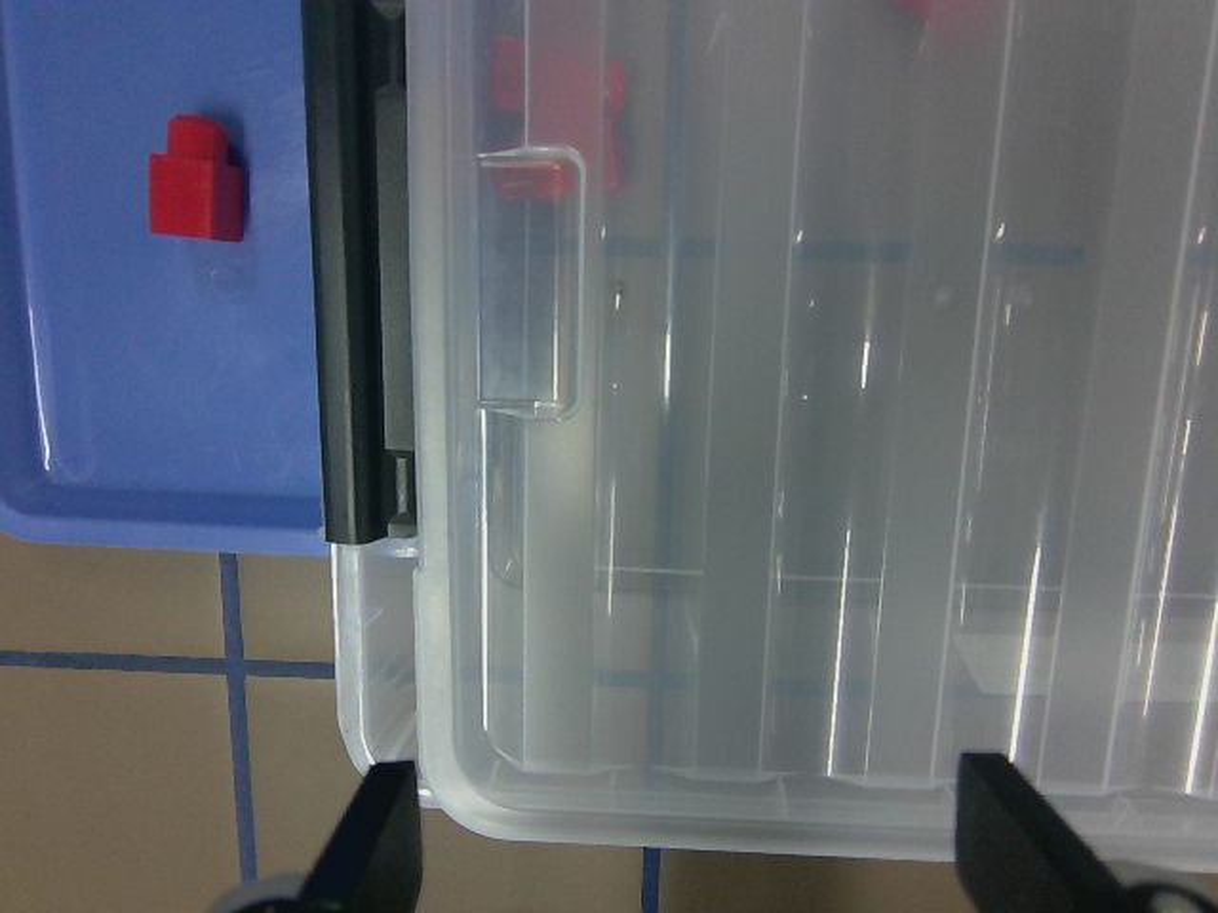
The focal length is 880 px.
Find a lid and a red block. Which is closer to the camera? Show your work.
Lid: pixel (158, 362), depth ≈ 46.3 cm
Red block: pixel (196, 191), depth ≈ 41.7 cm
Depths: 41.7 < 46.3
Closer to the camera: red block
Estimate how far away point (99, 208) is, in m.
0.448
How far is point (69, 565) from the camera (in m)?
0.489
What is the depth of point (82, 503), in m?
0.468
